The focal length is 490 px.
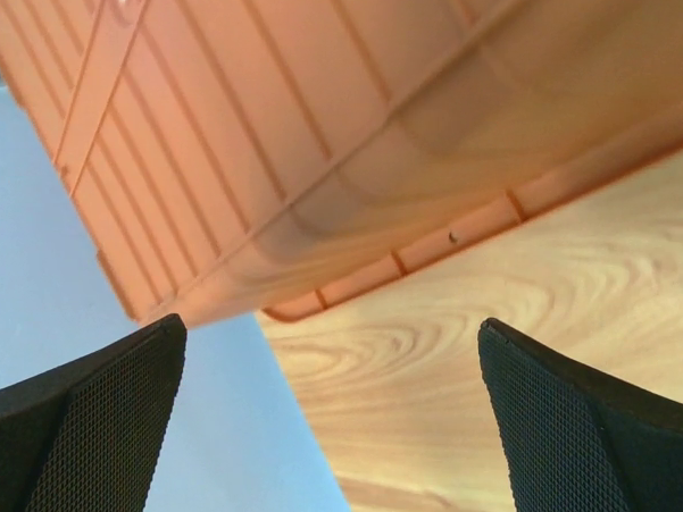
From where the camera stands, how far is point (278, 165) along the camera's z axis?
5.87 inches

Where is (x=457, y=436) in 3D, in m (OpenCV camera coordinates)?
(0.068, 0.106, 0.286)

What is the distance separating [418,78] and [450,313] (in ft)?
0.559

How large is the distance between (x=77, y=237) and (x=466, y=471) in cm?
33.9

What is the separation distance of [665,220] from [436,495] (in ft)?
0.744

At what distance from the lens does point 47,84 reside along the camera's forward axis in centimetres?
24.8

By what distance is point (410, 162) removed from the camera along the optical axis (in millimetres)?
121

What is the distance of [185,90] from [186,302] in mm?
101

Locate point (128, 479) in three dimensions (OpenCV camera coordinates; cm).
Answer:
(-4.8, 5.0, 10.7)

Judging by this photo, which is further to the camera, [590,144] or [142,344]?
[590,144]

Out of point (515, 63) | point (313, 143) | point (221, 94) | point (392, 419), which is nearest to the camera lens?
point (515, 63)

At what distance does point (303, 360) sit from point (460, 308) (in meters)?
0.159

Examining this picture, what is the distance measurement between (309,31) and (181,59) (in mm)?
63

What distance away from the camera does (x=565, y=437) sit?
0.307ft

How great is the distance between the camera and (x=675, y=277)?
179 millimetres

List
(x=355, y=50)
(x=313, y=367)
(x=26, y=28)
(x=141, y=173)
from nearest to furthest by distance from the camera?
(x=355, y=50), (x=141, y=173), (x=26, y=28), (x=313, y=367)

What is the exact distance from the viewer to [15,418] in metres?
0.070

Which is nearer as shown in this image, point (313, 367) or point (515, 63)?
point (515, 63)

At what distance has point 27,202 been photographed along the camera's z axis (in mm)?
378

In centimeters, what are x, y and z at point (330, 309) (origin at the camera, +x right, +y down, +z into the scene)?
(-0.8, 3.6, 32.7)

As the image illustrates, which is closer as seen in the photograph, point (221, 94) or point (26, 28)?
point (221, 94)

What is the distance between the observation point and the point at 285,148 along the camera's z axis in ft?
0.473

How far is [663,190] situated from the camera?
0.566 ft
